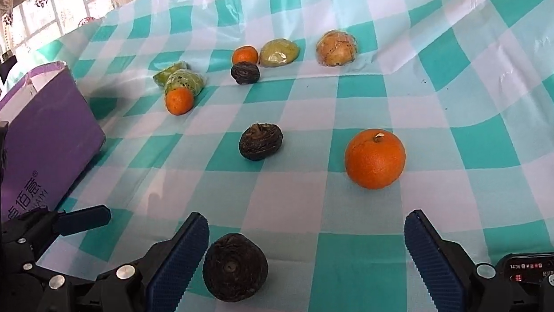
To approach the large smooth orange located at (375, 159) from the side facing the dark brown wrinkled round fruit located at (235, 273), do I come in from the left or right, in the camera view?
left
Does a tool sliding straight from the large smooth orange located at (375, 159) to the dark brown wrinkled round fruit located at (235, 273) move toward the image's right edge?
no
